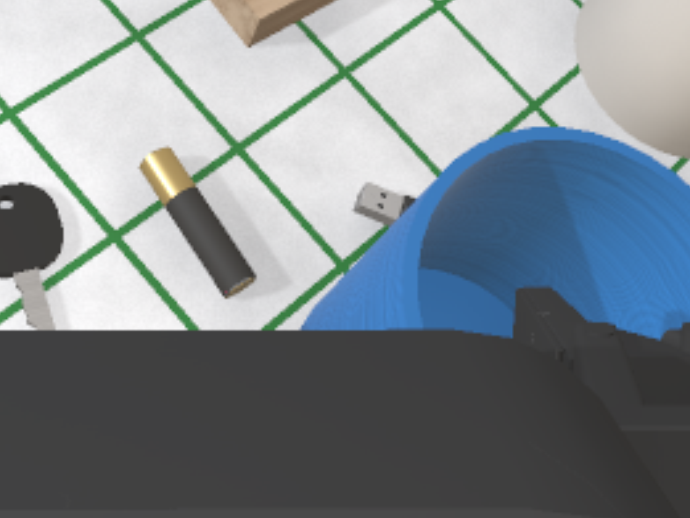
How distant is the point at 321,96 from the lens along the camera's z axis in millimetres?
291

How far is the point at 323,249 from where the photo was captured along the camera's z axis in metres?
0.273

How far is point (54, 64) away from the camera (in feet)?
0.873

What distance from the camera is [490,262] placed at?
0.267m

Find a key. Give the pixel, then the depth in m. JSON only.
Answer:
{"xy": [17, 241], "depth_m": 0.241}

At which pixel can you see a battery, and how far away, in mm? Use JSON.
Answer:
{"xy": [196, 223], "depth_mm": 252}

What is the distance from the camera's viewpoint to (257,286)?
262 millimetres

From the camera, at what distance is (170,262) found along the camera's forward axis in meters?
0.257
